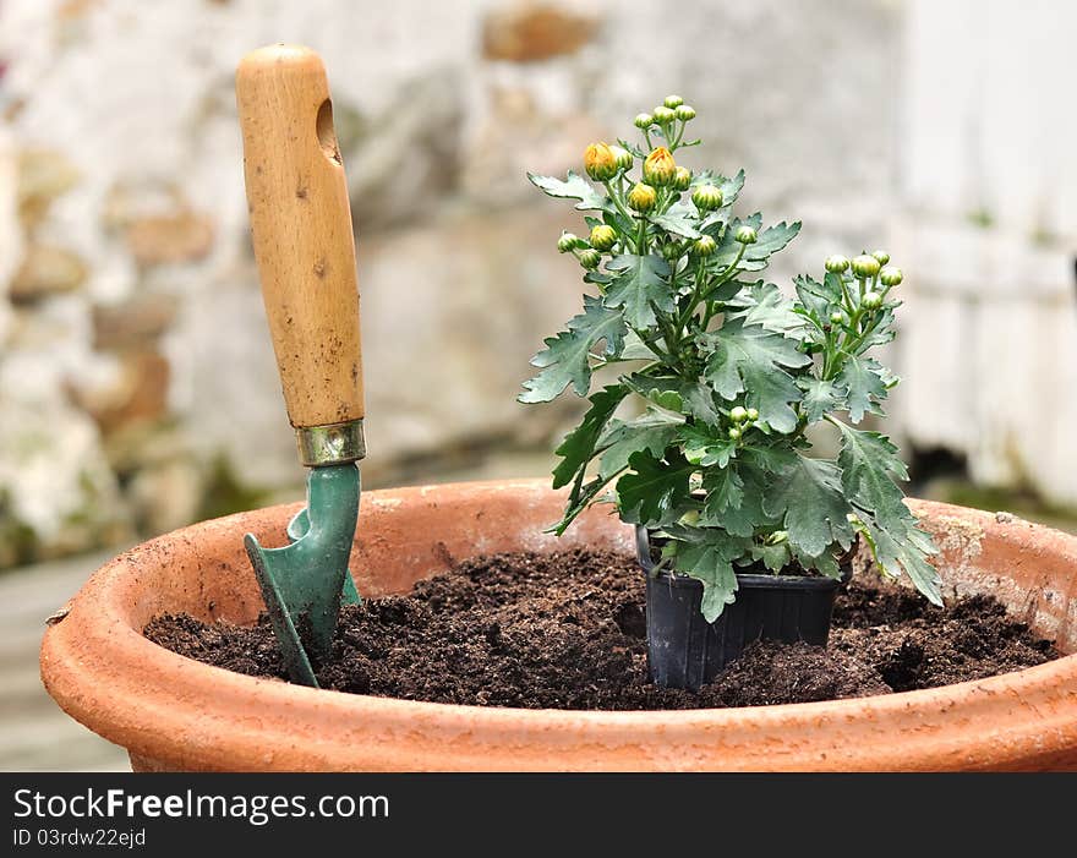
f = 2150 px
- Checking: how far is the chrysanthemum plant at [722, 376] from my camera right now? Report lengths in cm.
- Looks like 75.9 centimeters.
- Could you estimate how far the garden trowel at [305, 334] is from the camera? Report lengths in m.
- Close to 0.788 meters.
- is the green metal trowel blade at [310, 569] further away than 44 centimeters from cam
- Yes
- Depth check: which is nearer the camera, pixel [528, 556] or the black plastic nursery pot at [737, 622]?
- Going with the black plastic nursery pot at [737, 622].
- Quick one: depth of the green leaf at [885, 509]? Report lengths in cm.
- Estimated at 77.4 centimeters.
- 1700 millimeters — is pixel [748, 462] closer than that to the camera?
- Yes
